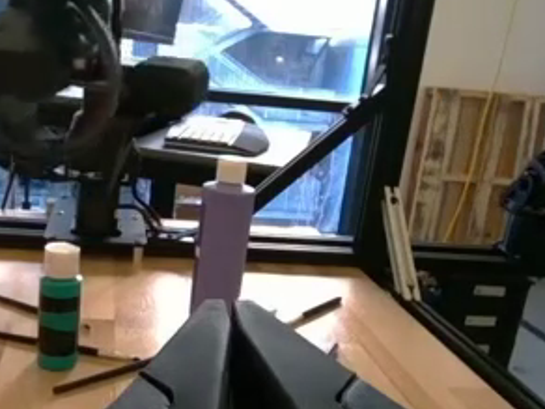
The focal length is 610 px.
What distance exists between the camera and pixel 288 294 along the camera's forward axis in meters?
0.706

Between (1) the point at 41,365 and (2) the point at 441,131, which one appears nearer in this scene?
(1) the point at 41,365

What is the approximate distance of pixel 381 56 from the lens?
2.668 ft

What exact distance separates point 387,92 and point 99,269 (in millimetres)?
420

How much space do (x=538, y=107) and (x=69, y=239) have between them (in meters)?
3.374

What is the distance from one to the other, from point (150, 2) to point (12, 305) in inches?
39.16

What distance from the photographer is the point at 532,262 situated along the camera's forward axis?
0.900 meters

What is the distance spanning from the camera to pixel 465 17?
3.315 m

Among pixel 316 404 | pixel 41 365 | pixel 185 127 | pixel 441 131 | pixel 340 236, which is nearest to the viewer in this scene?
pixel 316 404

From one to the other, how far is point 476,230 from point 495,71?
0.889 meters

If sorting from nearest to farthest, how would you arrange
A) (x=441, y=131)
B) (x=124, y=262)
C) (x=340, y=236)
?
(x=124, y=262) → (x=340, y=236) → (x=441, y=131)

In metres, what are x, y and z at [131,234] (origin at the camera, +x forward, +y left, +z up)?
(0.748, 0.179, -0.038)

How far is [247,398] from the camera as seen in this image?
8.5 centimetres

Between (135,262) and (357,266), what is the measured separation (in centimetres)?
29.9

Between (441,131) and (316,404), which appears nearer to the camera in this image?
(316,404)

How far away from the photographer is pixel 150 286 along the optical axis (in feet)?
2.161

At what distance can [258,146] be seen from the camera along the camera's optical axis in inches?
50.68

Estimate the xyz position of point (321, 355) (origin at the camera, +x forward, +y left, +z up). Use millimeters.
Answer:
(83, -6, -20)

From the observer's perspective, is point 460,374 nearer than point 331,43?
Yes

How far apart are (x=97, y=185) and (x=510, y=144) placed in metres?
3.279

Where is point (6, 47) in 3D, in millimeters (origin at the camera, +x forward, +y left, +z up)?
(307, 142, 85)

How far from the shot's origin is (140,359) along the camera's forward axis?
0.502 metres

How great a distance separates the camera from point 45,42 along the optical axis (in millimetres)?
312
